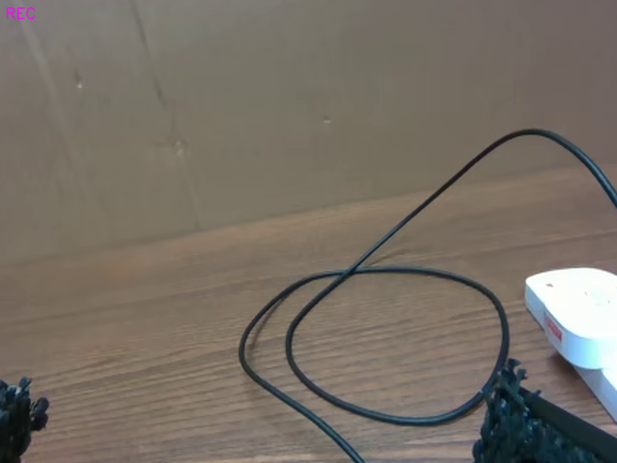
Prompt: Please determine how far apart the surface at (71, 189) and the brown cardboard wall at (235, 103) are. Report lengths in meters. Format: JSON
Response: {"value_m": 0.261}

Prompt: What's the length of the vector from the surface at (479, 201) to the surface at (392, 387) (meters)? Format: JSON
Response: {"value_m": 0.310}

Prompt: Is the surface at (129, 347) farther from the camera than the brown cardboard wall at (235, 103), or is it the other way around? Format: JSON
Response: {"value": "brown cardboard wall at (235, 103)"}

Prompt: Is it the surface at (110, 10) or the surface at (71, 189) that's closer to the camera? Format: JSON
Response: {"value": "surface at (110, 10)"}

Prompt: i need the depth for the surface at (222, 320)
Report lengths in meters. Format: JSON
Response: {"value_m": 0.451}

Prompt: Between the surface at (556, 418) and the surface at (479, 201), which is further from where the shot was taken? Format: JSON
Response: {"value": "surface at (479, 201)"}

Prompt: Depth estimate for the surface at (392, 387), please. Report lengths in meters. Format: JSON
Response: {"value_m": 0.342}

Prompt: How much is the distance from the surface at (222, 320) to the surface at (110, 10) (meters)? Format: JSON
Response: {"value_m": 0.383}

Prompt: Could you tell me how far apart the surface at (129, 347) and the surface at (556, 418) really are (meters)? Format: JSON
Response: {"value_m": 0.419}

